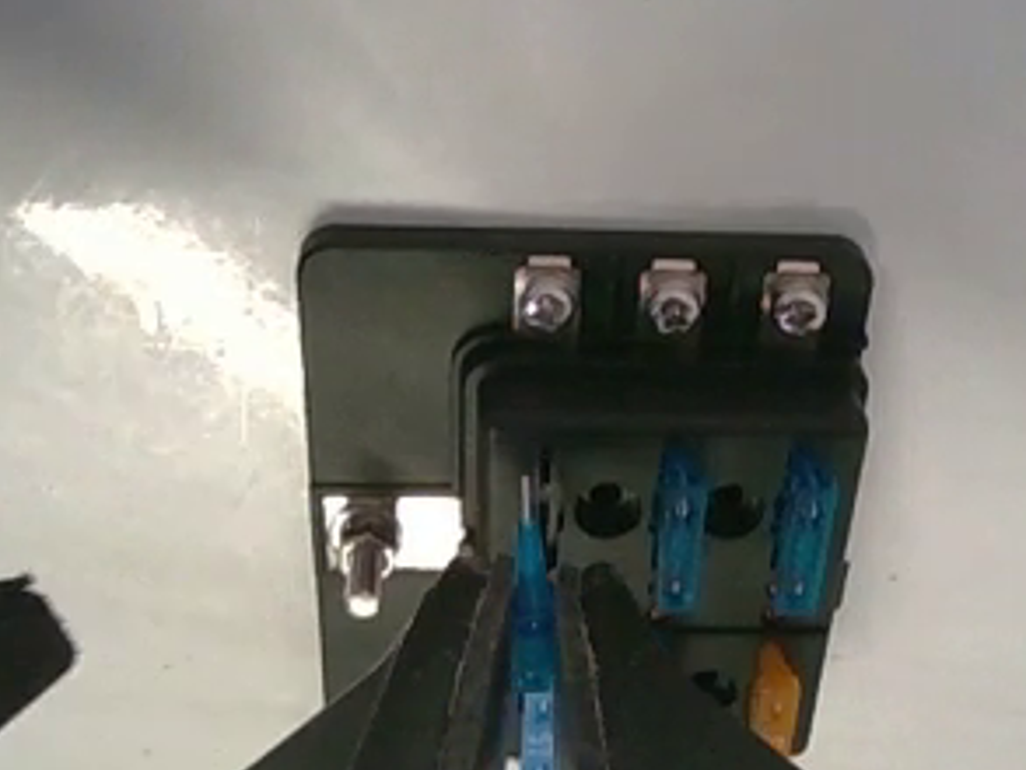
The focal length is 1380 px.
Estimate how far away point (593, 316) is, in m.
0.163
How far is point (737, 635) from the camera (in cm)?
17.1
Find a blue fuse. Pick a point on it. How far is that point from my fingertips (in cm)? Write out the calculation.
Where the fingertips would meet: pixel (504, 589), depth ≈ 14.9 cm
Blue fuse: pixel (807, 509), depth ≈ 15.3 cm
Ahead = object depth − fingertip depth = 15.3 − 14.9 = 0.4 cm
Right of the fingertips ≈ 3.3 cm
Down from the fingertips ≈ -0.8 cm
Total distance = √(ahead² + right² + down²) = √(0.4² + 3.3² + (-0.8)²) = 3.4 cm
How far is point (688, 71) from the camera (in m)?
0.153
